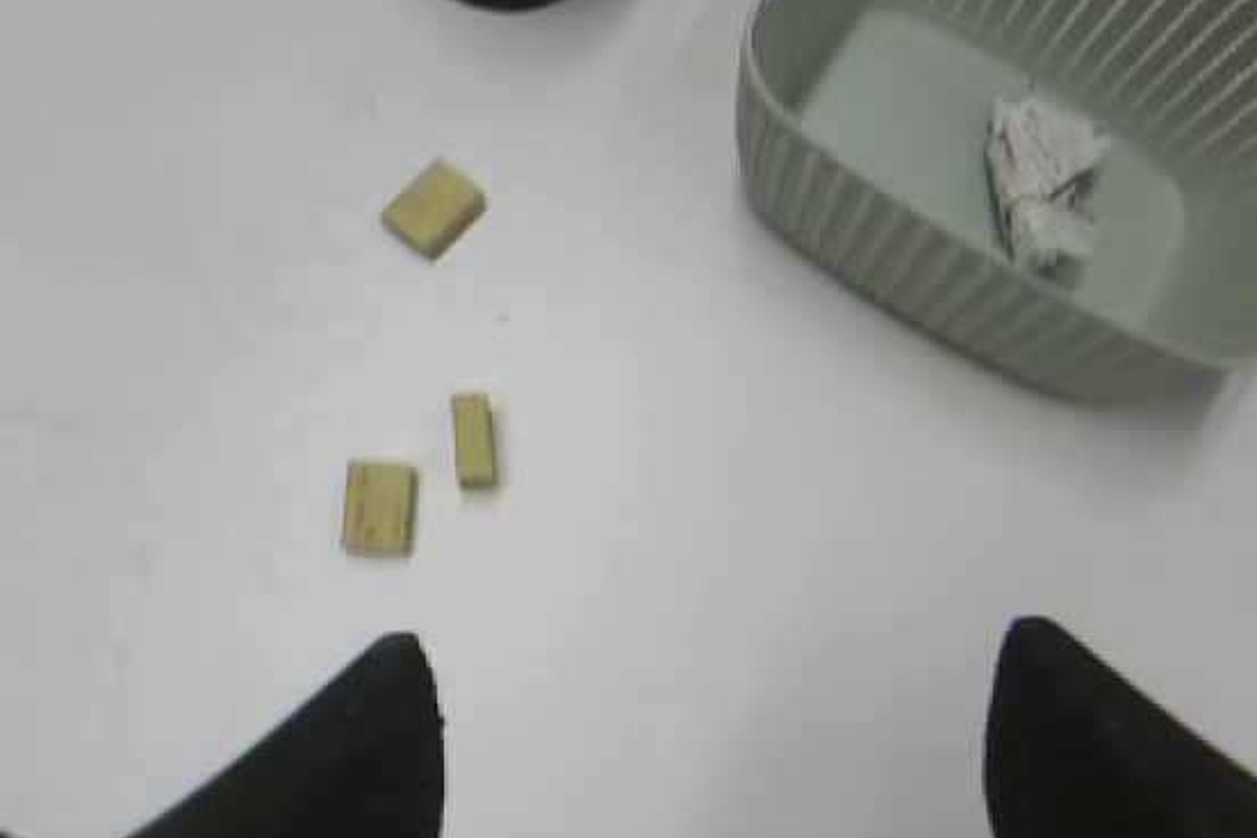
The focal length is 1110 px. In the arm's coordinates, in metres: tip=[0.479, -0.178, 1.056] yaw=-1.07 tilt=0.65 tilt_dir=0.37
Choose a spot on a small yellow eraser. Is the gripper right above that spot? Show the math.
Small yellow eraser: at (438, 208)
Going straight down, the gripper lands at: (631, 719)
Offset right in the image: about -0.071 m
Offset up in the image: about 0.179 m
Image right, in the arm's axes = (cos(yaw), sin(yaw)) = (cos(-1.07), sin(-1.07)) = (0.480, -0.877)
Image up, in the arm's axes = (-sin(yaw), cos(yaw)) = (0.877, 0.480)
Move = offset right * image right + offset up * image up = -0.071 * (0.480, -0.877) + 0.179 * (0.877, 0.480) = (0.123, 0.148) m
New position = tip + move = (0.479, -0.178) + (0.123, 0.148) = (0.602, -0.030) m
Distance to move = sqrt(0.123^2 + 0.148^2) = 0.192 m
Lined up (within 0.02 m)? 0.192 >= 0.02, so no
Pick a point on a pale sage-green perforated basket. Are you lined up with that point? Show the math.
Pale sage-green perforated basket: at (1237, 110)
Going straight down, the gripper lands at: (631, 719)
Offset right in the image: about 0.224 m
Offset up in the image: about 0.224 m
Image right, in the arm's axes = (cos(yaw), sin(yaw)) = (cos(-1.07), sin(-1.07)) = (0.480, -0.877)
Image up, in the arm's axes = (-sin(yaw), cos(yaw)) = (0.877, 0.480)
Move = offset right * image right + offset up * image up = 0.224 * (0.480, -0.877) + 0.224 * (0.877, 0.480) = (0.304, -0.089) m
New position = tip + move = (0.479, -0.178) + (0.304, -0.089) = (0.783, -0.267) m
Distance to move = sqrt(0.304^2 + (-0.089)^2) = 0.317 m
Lined up (within 0.02 m)? 0.317 >= 0.02, so no
